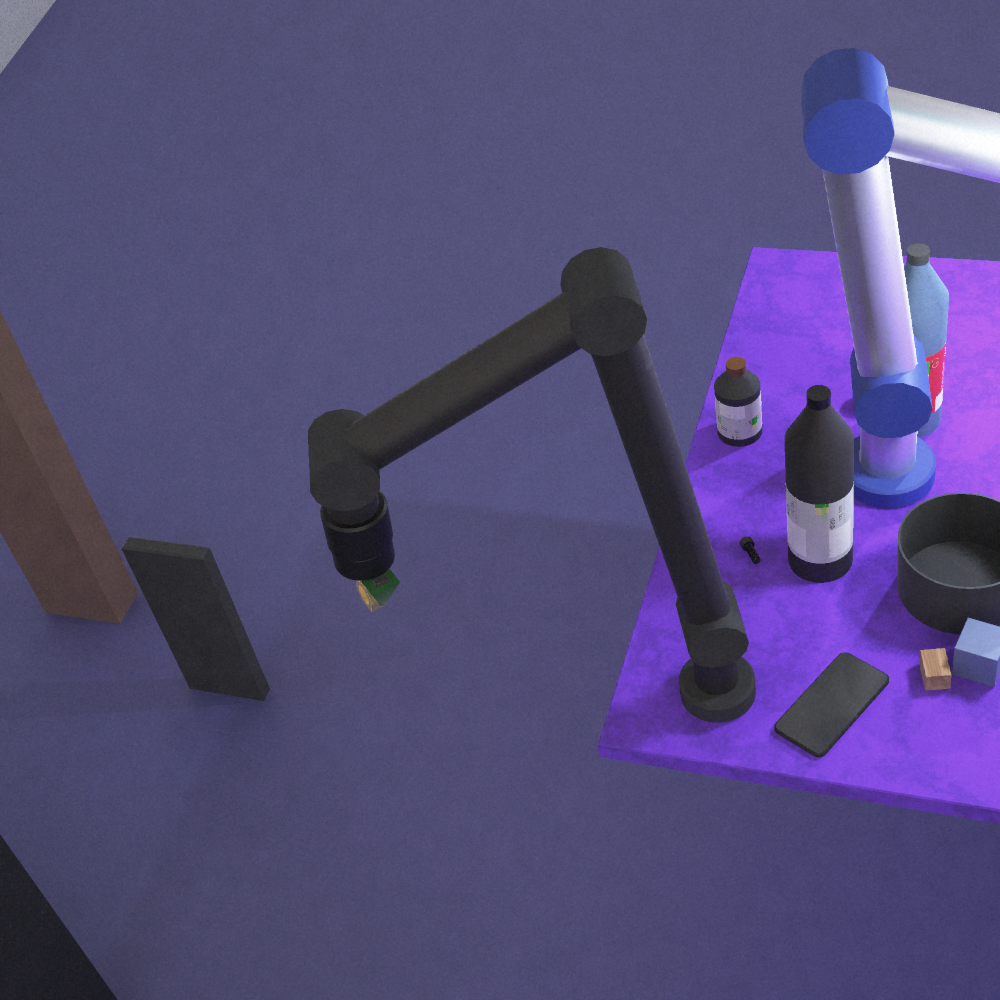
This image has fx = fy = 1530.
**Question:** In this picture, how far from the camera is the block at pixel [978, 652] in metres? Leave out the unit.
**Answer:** 1.92

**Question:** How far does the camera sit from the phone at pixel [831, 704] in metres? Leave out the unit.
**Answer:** 1.95

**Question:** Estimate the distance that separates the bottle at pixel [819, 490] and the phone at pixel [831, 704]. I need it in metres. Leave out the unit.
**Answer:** 0.27

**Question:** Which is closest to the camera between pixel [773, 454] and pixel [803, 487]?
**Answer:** pixel [803, 487]

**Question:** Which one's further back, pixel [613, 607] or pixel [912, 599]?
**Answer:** pixel [613, 607]

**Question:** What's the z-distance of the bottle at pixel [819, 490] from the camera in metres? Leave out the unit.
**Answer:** 1.98

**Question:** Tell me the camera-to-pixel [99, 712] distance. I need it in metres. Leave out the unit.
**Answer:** 3.34

